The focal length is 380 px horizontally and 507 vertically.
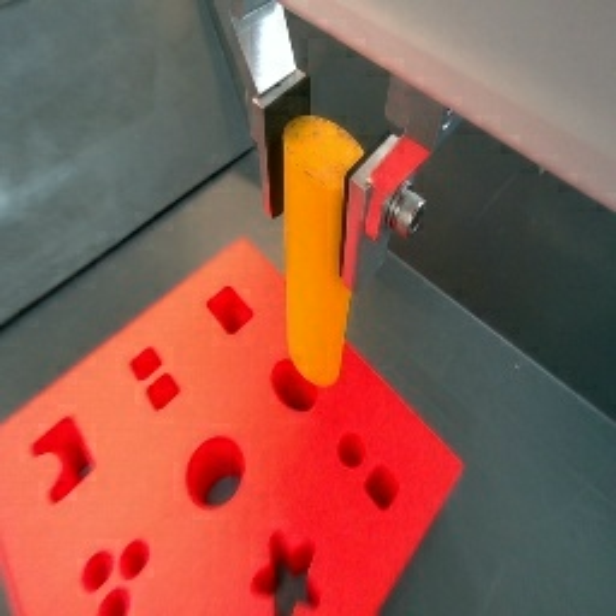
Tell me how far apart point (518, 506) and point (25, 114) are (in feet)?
1.691

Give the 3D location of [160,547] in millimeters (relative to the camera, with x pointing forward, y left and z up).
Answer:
(213, 81, -103)

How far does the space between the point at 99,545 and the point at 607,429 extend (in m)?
0.375

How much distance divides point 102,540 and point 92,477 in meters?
0.032

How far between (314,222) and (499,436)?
248mm

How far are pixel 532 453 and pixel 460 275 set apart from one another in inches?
5.11

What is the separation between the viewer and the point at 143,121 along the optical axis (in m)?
0.431

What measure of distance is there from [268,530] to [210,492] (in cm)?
7.0

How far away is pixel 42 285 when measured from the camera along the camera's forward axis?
36.9cm

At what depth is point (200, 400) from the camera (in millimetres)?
261

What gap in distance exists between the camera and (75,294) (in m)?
0.374

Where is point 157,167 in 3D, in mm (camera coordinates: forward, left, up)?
(436, 167, 123)

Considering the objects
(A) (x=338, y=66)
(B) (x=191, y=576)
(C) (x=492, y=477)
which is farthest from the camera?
(A) (x=338, y=66)

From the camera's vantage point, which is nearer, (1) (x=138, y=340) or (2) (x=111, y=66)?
(1) (x=138, y=340)

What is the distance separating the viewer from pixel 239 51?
122mm

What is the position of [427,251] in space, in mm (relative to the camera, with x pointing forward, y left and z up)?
(372, -125, 42)

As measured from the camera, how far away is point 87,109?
402 millimetres

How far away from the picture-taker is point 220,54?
0.485m

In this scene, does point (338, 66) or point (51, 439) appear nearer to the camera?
point (51, 439)

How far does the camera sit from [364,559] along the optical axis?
0.211m

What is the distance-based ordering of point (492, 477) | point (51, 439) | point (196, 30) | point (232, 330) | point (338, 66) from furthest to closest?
1. point (196, 30)
2. point (338, 66)
3. point (232, 330)
4. point (492, 477)
5. point (51, 439)

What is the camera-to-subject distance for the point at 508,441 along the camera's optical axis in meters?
0.297

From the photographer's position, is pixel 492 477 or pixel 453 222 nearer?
pixel 492 477
